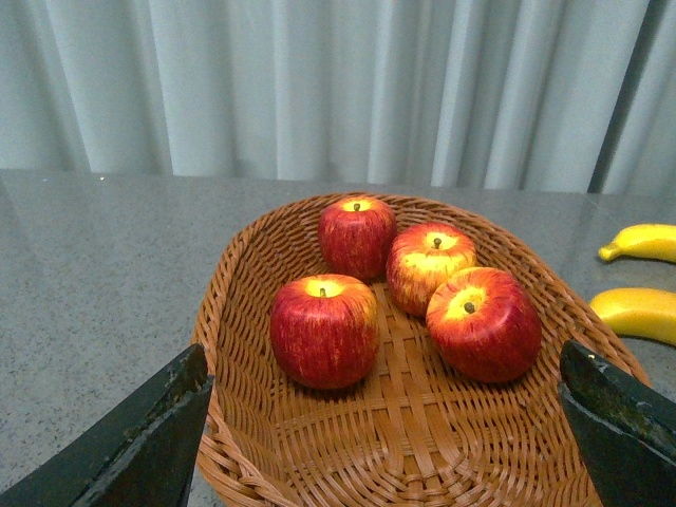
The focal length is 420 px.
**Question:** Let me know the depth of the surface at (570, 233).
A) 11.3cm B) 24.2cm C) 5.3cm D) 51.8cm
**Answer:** D)

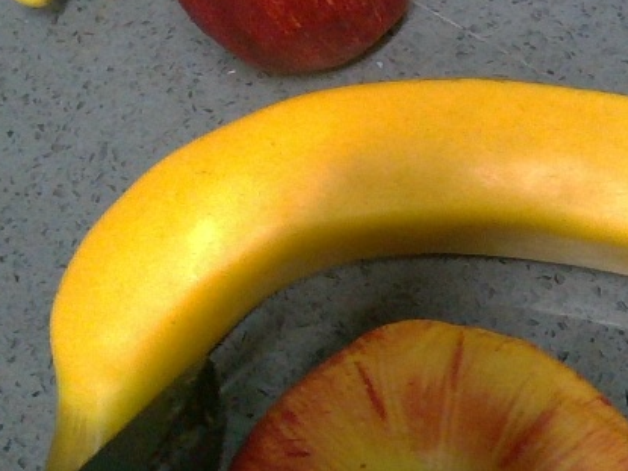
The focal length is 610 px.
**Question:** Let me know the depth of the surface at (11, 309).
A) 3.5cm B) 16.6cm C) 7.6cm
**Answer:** B)

